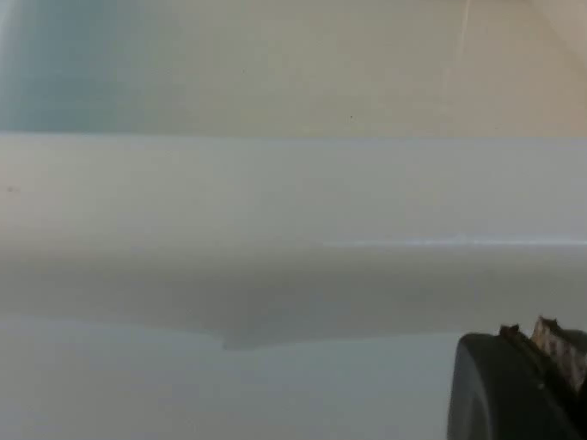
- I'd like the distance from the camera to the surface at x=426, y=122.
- In this image, the depth of the surface at x=426, y=122 is roughly 418 mm.
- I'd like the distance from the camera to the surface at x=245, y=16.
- In this image, the depth of the surface at x=245, y=16 is roughly 491 mm.
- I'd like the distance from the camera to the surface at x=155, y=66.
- In this image, the depth of the surface at x=155, y=66 is roughly 434 mm.
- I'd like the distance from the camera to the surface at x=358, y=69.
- In this image, the depth of the surface at x=358, y=69 is roughly 454 mm.
